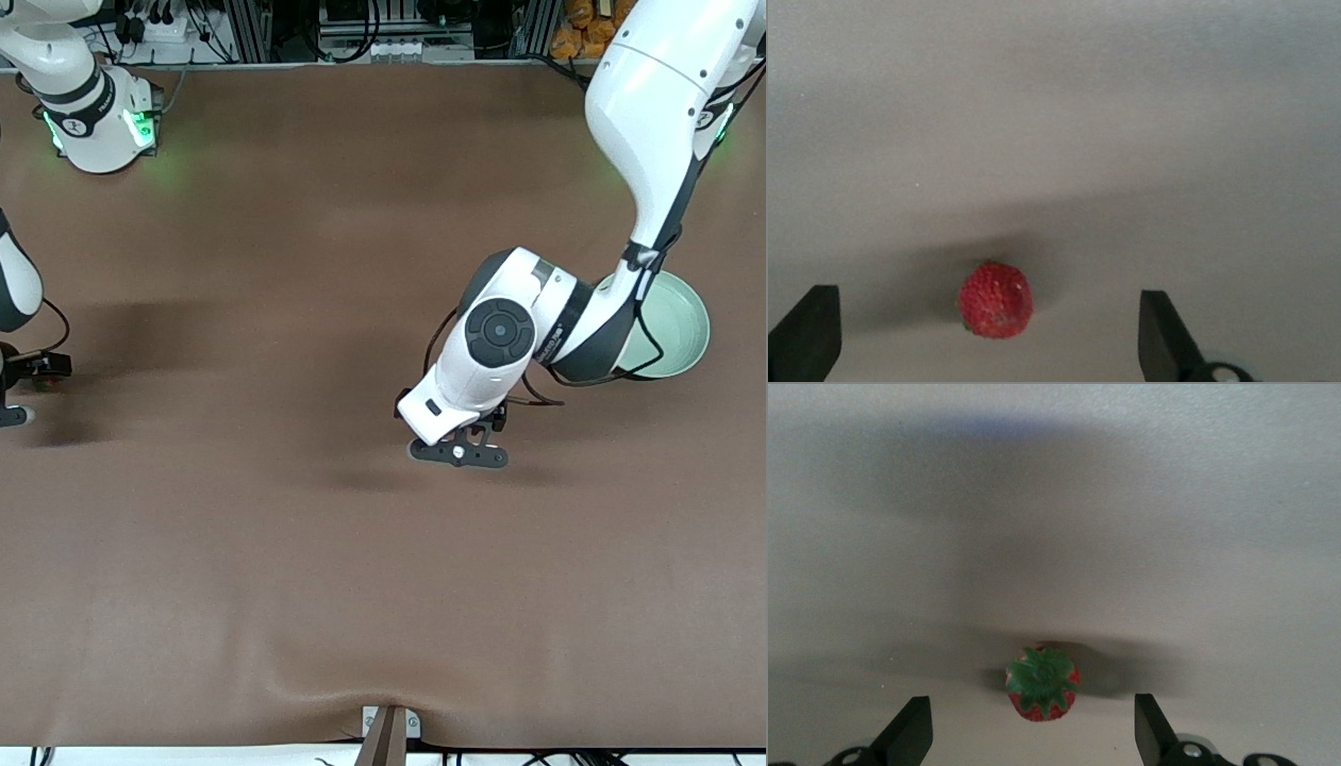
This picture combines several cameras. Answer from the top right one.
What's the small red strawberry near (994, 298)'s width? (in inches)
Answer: 1.2 in.
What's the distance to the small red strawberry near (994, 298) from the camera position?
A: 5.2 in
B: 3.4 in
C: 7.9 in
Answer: C: 7.9 in
